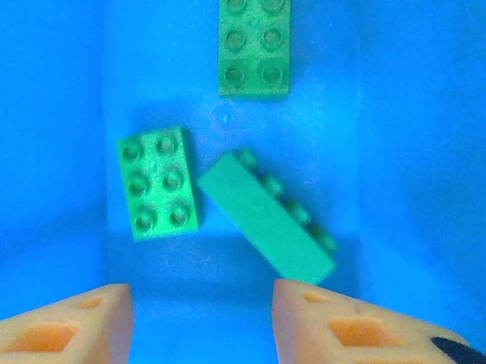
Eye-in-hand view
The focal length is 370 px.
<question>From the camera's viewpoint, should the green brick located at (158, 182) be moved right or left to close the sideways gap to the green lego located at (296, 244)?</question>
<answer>right</answer>
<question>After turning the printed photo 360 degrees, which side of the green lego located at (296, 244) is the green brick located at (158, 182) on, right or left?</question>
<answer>left</answer>
